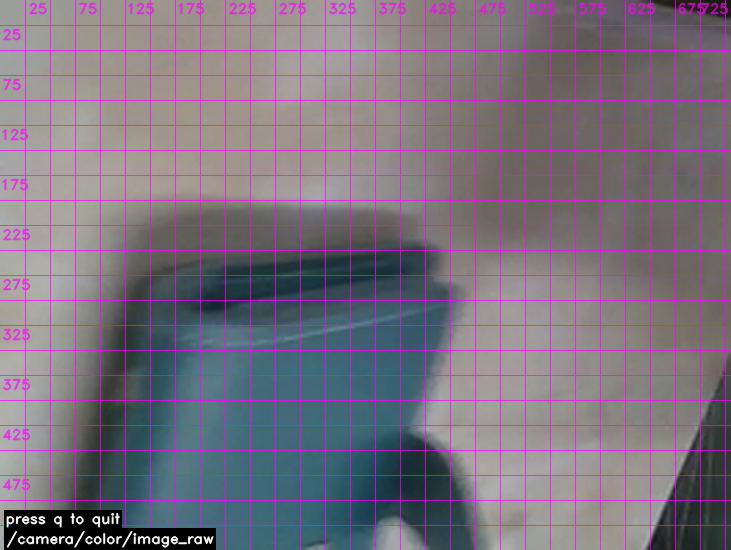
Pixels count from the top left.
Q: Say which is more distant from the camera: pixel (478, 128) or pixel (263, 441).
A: Pixel (478, 128) is the farther one.
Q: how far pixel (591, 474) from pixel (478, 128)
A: approx 15.9 cm
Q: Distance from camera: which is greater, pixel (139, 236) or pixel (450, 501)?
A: I'd go with pixel (450, 501).
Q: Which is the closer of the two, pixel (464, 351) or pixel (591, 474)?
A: Pixel (464, 351) is closest.
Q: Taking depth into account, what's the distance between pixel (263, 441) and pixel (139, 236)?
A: roughly 3.9 cm
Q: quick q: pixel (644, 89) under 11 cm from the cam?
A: no
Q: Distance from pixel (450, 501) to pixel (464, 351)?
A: I get 5.1 cm.
